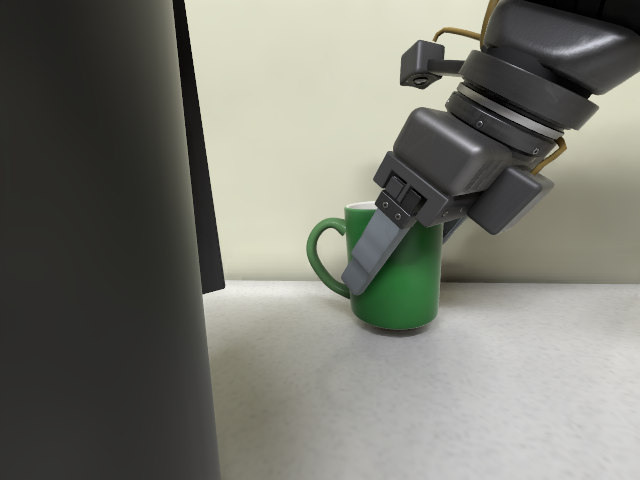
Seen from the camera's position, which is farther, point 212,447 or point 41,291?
point 212,447

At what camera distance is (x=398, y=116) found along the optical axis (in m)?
0.310

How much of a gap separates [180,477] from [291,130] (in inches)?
13.19

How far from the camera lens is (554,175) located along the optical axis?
0.296 metres

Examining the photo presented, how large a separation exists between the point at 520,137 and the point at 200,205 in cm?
15.2

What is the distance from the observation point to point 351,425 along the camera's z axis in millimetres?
153

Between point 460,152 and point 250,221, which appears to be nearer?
point 460,152

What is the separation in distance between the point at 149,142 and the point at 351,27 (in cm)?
34.1

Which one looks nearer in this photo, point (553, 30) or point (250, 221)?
point (553, 30)

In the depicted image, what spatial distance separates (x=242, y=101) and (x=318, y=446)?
351 millimetres

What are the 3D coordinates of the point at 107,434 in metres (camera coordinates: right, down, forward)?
(-0.026, 0.024, 0.034)

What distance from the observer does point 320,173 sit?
0.340 metres

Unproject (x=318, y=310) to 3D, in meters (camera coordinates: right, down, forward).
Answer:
(-0.002, 0.074, 0.289)

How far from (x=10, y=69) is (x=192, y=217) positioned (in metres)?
0.041

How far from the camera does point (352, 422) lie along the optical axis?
0.508ft

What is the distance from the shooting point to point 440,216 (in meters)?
0.150

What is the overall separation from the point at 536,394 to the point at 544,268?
20.8 centimetres

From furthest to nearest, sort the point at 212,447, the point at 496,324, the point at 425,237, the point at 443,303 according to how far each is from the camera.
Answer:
1. the point at 443,303
2. the point at 496,324
3. the point at 425,237
4. the point at 212,447

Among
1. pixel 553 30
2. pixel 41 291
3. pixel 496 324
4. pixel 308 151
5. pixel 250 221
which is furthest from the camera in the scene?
pixel 250 221

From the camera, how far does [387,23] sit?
0.292 meters

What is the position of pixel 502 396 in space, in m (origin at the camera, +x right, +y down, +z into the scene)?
(0.109, 0.094, 0.166)

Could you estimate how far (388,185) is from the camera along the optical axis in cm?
16.6

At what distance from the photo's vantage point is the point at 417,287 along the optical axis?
0.206 meters
